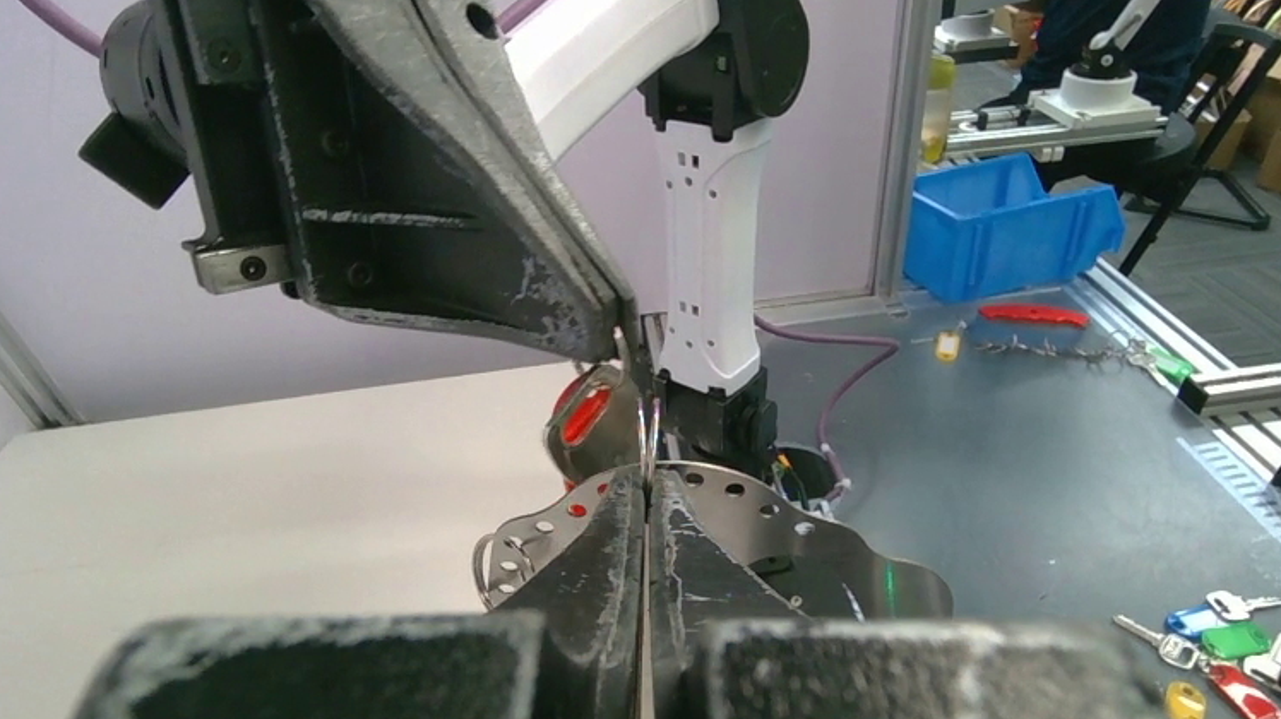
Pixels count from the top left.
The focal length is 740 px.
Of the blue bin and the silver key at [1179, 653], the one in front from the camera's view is the silver key.
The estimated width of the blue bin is 23.6 centimeters.
